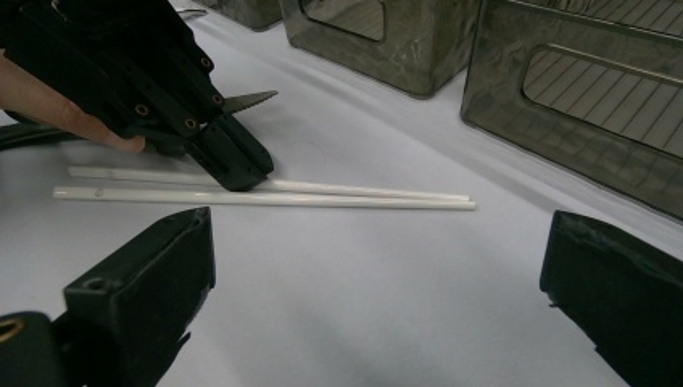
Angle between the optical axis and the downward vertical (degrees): 40
